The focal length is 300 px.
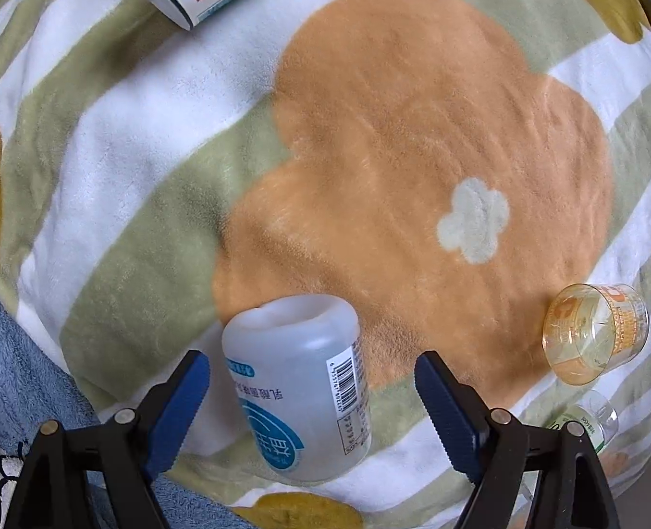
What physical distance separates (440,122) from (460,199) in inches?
1.65

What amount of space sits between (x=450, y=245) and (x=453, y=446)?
104mm

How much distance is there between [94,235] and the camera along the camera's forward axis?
130 mm

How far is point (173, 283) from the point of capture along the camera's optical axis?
144 mm

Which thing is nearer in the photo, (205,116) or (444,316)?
(205,116)

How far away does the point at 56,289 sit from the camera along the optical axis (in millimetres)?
137

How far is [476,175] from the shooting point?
0.140 meters

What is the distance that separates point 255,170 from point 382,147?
0.205 ft

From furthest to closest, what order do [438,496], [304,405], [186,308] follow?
[438,496], [186,308], [304,405]

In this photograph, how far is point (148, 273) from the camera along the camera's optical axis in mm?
141

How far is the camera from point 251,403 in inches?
4.38

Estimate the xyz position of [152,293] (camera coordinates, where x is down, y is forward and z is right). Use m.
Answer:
(0.016, 0.144, -0.096)

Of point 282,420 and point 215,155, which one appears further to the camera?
point 215,155

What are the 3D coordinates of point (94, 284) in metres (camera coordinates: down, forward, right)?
(0.011, 0.138, -0.139)

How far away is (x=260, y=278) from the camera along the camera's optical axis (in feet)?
0.484

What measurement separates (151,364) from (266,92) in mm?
171

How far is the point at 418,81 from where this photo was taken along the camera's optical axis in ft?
0.411

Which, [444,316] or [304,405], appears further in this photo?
[444,316]

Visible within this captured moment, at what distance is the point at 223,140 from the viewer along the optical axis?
12.8 cm

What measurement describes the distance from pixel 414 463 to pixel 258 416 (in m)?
0.144

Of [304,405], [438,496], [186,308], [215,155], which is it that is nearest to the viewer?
[304,405]

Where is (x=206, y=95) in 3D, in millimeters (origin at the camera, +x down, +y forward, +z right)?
(-85, 121, -58)

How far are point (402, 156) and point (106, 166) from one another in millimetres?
154
